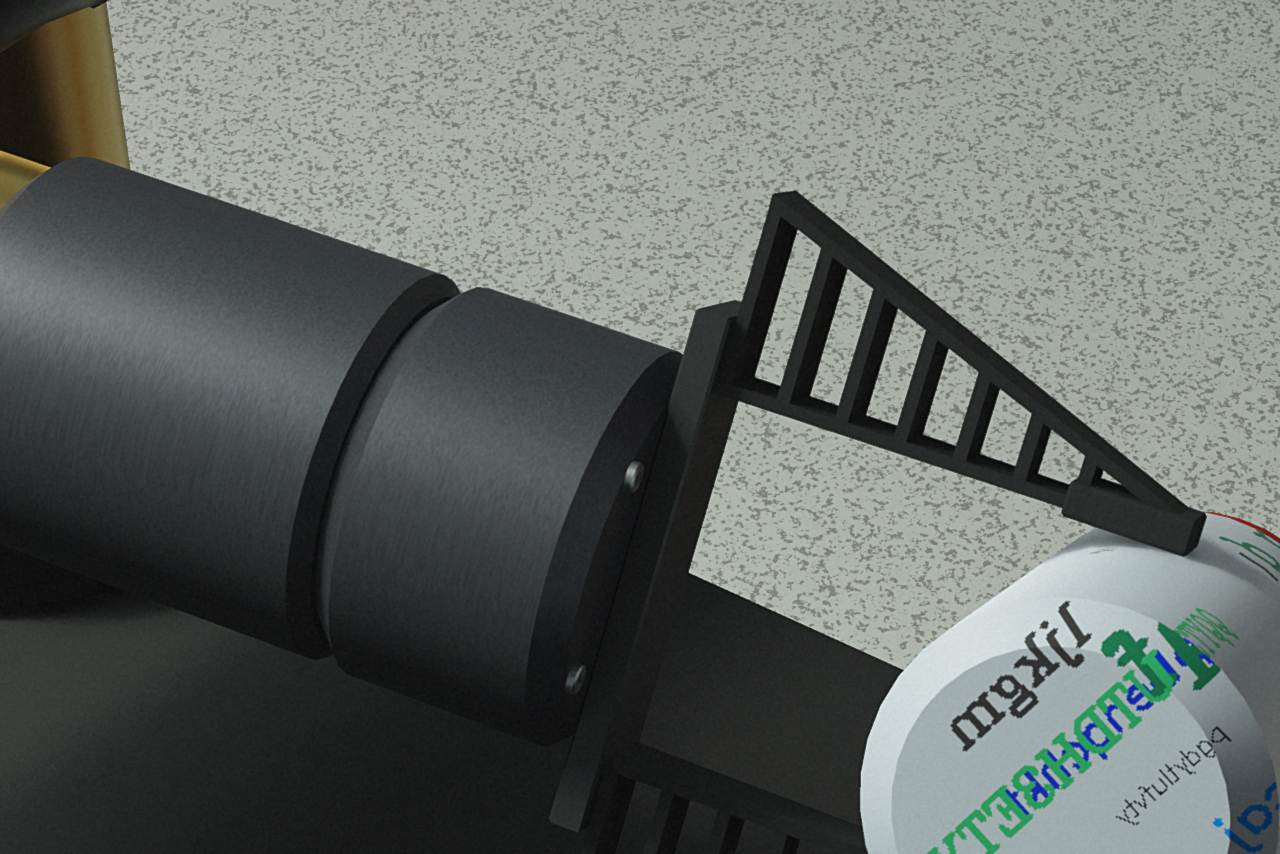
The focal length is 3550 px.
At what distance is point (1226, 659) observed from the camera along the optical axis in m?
0.502

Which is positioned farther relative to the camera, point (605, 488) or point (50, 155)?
point (50, 155)

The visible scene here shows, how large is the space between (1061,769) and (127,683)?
30.3 centimetres

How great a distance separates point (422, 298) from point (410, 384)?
0.024m

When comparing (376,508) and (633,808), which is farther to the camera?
(633,808)

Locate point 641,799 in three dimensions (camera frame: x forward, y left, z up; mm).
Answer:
(722, 0, -76)

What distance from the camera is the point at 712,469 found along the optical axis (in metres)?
0.582

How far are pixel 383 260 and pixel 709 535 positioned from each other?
1.164 metres

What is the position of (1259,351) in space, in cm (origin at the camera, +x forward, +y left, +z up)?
(184.3, -32.1, 3.9)

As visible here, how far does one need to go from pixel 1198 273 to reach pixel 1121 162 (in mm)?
103

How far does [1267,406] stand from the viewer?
181.0 cm

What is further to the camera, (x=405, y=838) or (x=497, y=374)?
(x=405, y=838)

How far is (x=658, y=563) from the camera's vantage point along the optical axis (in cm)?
56.9

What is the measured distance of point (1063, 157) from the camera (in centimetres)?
197.0

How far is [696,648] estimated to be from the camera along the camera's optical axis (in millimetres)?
754

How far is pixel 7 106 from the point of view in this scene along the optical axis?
70.5cm

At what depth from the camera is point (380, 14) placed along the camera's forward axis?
82.19 inches

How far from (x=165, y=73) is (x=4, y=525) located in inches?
58.40

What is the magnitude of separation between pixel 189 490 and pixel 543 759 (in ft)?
0.595

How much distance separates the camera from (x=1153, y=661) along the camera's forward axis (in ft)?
1.621

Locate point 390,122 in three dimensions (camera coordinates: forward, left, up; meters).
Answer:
(2.008, 0.141, 0.172)
